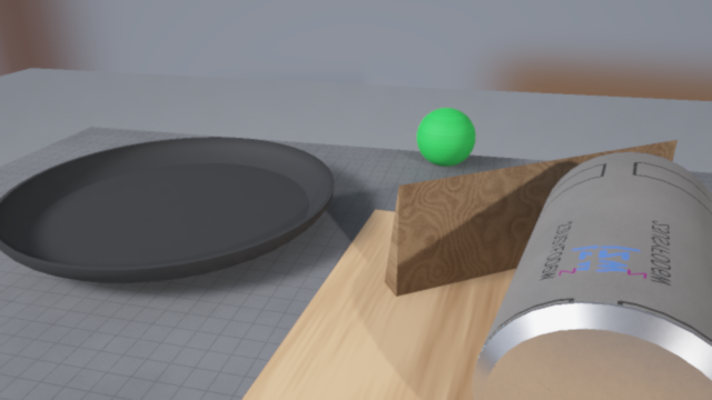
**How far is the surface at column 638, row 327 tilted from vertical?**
~45°.

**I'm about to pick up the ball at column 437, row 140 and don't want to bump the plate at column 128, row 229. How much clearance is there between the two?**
~72 millimeters.

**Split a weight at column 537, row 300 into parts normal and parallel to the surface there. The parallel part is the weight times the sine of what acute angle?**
~37°.

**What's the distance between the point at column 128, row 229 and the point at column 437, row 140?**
~194 millimeters.

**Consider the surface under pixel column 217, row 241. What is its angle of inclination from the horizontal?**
~0°.

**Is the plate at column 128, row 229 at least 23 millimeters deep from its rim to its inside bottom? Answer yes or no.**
No.

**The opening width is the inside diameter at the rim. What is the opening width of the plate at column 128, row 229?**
~174 millimeters.

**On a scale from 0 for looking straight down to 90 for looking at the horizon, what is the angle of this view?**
~66°.

